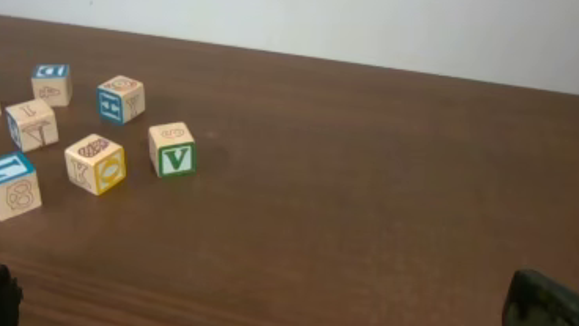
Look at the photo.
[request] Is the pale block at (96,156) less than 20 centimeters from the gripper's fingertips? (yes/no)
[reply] No
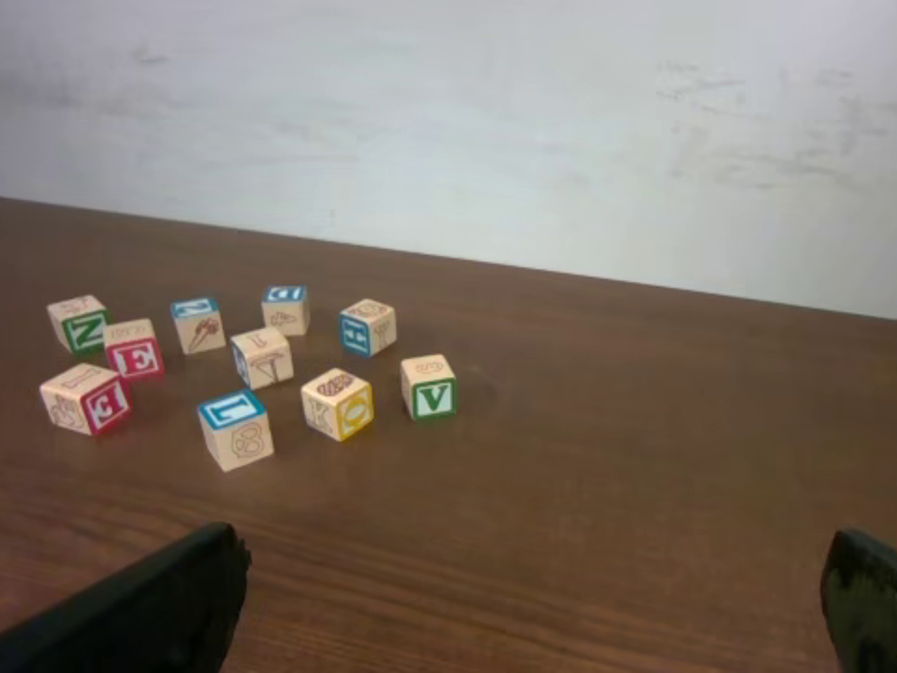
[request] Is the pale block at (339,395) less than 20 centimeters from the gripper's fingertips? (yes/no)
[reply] No
